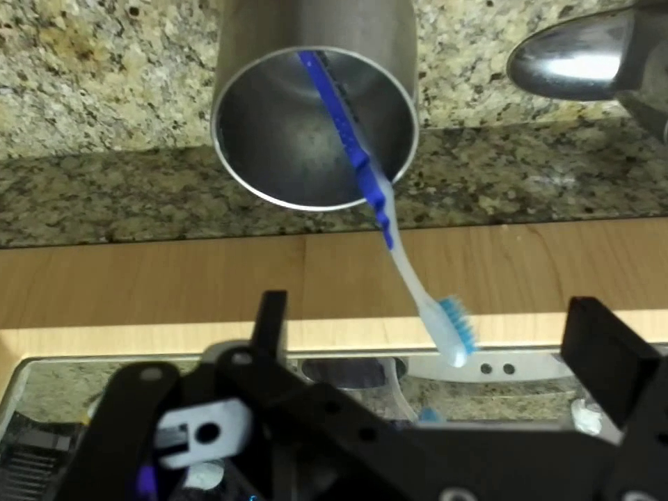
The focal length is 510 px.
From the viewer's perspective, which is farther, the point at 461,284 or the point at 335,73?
the point at 461,284

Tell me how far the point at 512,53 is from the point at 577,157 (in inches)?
2.82

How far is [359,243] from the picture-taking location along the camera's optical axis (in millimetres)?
280

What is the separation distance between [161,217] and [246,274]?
3.04 inches

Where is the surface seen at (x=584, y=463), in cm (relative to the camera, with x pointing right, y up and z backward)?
(4.3, -3.6, -8.7)

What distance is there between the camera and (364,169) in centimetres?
21.2

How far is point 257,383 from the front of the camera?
0.106m

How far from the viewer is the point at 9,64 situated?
307mm

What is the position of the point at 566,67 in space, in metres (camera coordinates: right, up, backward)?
(0.125, 0.098, -0.274)

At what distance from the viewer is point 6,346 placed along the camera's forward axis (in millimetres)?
276

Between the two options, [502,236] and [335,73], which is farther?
[502,236]

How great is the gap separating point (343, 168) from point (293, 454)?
6.36 inches

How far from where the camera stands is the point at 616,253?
254 millimetres

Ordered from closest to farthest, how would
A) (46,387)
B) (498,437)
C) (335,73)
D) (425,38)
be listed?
1. (498,437)
2. (335,73)
3. (425,38)
4. (46,387)

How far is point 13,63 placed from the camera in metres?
0.307

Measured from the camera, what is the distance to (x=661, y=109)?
0.797 feet

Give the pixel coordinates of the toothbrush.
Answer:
[405,271]

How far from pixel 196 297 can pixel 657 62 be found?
0.259 m
